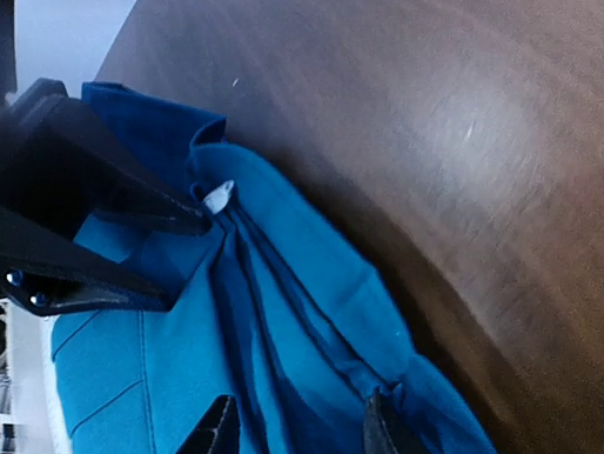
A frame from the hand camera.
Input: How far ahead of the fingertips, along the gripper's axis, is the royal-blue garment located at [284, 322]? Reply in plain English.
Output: 3.2 centimetres forward.
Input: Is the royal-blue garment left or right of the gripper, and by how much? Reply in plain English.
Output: About 0.5 centimetres to the left.
